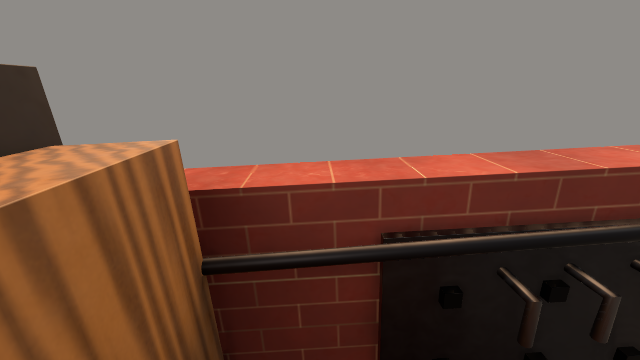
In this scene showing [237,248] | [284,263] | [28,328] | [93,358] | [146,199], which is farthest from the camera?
[237,248]

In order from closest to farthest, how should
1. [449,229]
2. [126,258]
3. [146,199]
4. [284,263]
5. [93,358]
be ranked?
[93,358]
[126,258]
[146,199]
[284,263]
[449,229]

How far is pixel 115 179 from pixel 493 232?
2.600ft

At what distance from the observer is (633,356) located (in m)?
0.802

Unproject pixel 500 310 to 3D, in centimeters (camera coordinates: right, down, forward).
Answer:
(50.5, 36.5, 77.2)

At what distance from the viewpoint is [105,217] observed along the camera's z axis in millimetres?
351

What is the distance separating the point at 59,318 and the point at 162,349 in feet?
0.737

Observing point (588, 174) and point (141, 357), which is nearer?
point (141, 357)

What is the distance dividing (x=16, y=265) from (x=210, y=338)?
0.506 meters

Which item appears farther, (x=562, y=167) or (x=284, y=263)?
(x=562, y=167)

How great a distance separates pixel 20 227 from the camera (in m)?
0.250

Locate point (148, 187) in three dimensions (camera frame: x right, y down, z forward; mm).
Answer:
(-276, 12, 444)

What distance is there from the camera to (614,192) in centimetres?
74.6

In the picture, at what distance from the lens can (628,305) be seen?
2.560 ft

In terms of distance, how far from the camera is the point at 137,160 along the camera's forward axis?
42.0 centimetres

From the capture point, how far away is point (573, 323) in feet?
2.609

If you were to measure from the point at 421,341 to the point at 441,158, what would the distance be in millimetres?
554

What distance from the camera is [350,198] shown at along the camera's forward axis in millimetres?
729

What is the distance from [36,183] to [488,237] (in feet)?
2.574

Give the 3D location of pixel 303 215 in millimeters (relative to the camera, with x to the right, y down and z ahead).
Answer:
(-44, 95, 741)

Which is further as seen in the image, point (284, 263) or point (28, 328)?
point (284, 263)

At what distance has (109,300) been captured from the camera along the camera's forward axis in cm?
35.0

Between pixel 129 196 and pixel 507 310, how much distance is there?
0.947 meters
